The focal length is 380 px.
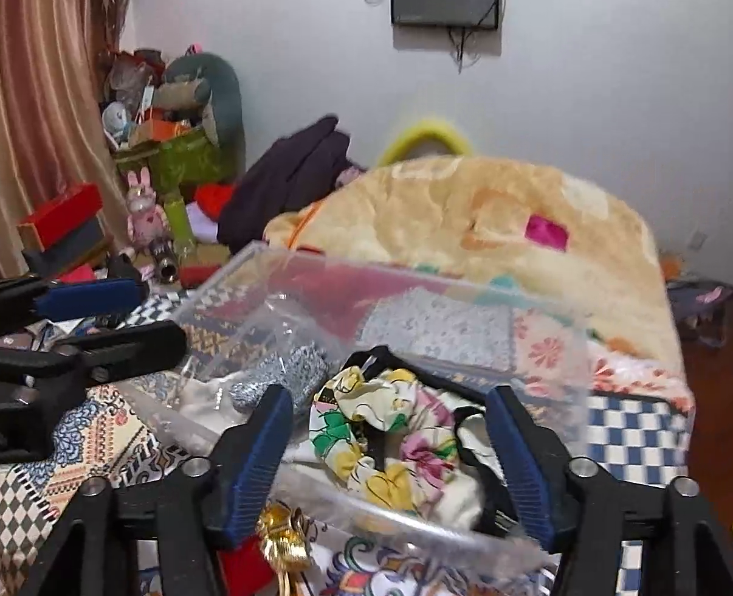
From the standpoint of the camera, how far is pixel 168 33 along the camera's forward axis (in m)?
1.396

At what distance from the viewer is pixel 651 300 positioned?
511mm

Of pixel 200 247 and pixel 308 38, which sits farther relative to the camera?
pixel 308 38

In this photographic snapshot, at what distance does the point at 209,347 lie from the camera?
260 millimetres

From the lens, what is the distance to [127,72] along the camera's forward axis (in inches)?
53.66

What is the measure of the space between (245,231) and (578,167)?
125.3 cm

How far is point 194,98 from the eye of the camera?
139.0cm

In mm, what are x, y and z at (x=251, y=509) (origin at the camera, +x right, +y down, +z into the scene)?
(-27, 48, 73)

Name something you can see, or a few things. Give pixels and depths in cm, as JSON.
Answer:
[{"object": "scrunchie", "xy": [385, 440], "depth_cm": 19.1}, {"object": "bin", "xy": [555, 336], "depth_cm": 22.3}]

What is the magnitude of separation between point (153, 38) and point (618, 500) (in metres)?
2.333

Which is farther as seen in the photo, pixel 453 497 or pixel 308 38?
pixel 308 38

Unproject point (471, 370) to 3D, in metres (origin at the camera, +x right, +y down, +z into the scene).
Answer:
(0.078, 0.053, 0.268)

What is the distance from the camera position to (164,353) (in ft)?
0.400

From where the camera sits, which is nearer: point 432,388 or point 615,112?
point 432,388

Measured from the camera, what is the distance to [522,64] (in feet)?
3.635

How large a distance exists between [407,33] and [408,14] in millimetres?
103

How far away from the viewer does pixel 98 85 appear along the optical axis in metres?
1.337

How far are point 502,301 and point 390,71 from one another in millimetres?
1393
